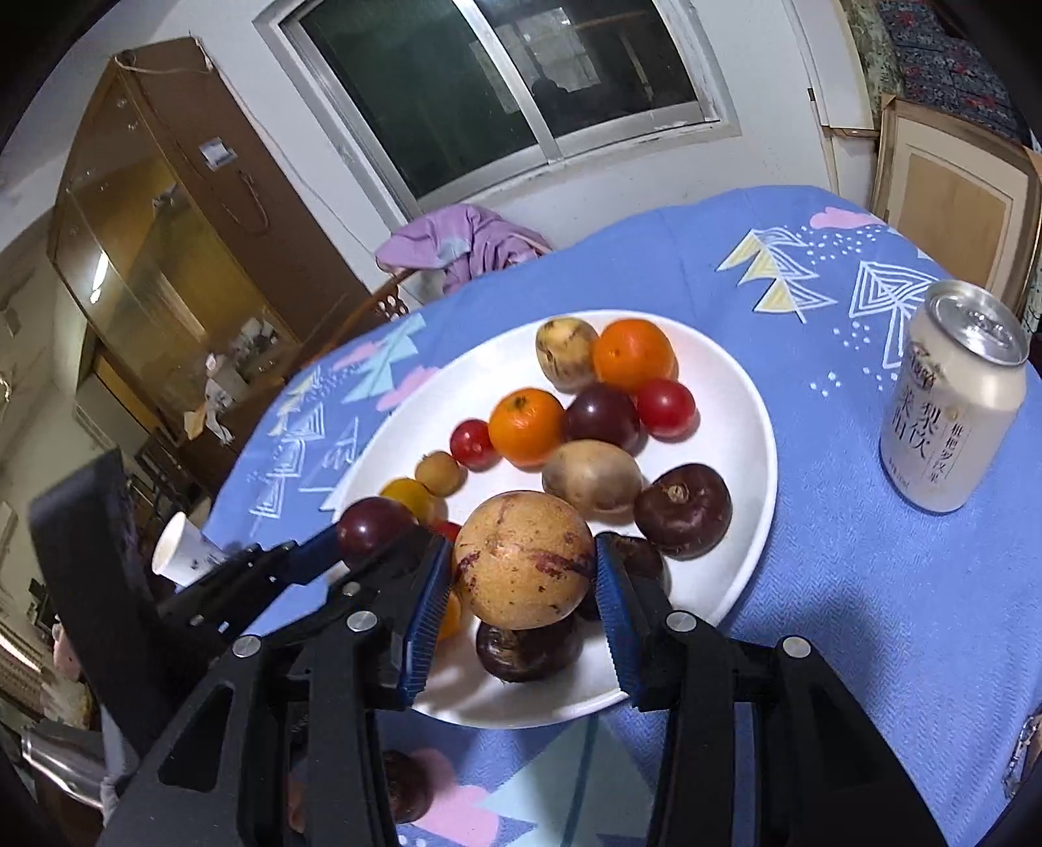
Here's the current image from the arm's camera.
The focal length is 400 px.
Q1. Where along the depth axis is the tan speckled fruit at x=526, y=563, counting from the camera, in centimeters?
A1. Approx. 10.5 cm.

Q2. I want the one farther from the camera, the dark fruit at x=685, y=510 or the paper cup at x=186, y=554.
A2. The paper cup.

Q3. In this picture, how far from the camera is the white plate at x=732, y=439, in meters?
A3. Approx. 0.174 m.

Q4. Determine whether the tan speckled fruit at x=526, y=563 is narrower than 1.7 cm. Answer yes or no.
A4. No.

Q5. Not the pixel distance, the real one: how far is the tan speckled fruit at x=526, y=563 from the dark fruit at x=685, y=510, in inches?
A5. Approx. 3.1 in.

